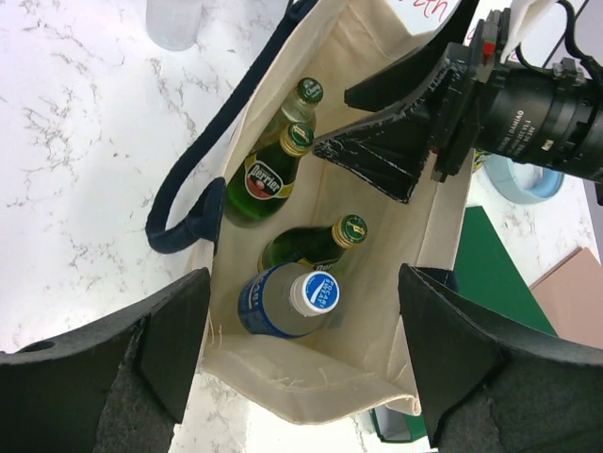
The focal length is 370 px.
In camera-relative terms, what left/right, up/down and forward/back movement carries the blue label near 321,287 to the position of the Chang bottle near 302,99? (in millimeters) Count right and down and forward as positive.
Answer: [-14, -165, 95]
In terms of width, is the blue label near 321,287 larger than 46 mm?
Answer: No.
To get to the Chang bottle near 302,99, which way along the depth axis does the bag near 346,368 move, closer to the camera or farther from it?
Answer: farther
